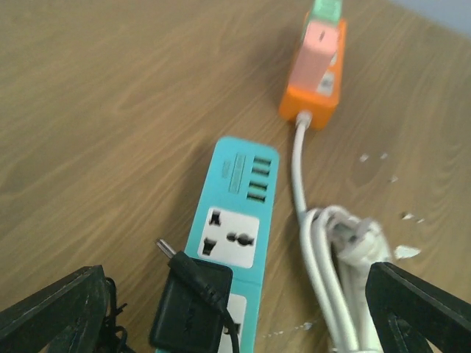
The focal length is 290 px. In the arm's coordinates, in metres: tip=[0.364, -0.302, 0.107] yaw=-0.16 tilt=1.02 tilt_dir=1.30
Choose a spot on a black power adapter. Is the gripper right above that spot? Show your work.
Black power adapter: at (192, 316)
Where the gripper would land: (228, 295)
Offset right in the image ~ -0.013 m
Offset up in the image ~ -0.007 m
Image right, in the arm's axes = (cos(yaw), sin(yaw)) = (cos(-0.16), sin(-0.16)) = (0.987, -0.159)
Image up, in the arm's axes = (-sin(yaw), cos(yaw)) = (0.159, 0.987)
Move = offset right * image right + offset up * image up = -0.013 * (0.987, -0.159) + (-0.007) * (0.159, 0.987) = (-0.014, -0.005) m
New position = tip + move = (0.364, -0.302) + (-0.014, -0.005) = (0.350, -0.307) m
Length of the move = sqrt((-0.014)**2 + (-0.005)**2) = 0.015 m
Lined up (within 0.02 m)? 0.015 < 0.02, so yes
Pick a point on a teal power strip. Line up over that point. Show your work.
Teal power strip: at (229, 233)
Where the gripper would land: (228, 295)
Offset right in the image ~ 0.008 m
Offset up in the image ~ 0.046 m
Image right, in the arm's axes = (cos(yaw), sin(yaw)) = (cos(-0.16), sin(-0.16)) = (0.987, -0.159)
Image up, in the arm's axes = (-sin(yaw), cos(yaw)) = (0.159, 0.987)
Move = offset right * image right + offset up * image up = 0.008 * (0.987, -0.159) + 0.046 * (0.159, 0.987) = (0.015, 0.044) m
New position = tip + move = (0.364, -0.302) + (0.015, 0.044) = (0.379, -0.258) m
Length of the move = sqrt(0.015**2 + 0.044**2) = 0.046 m
Lined up before the move (within 0.02 m)? 0.046 >= 0.02, so no
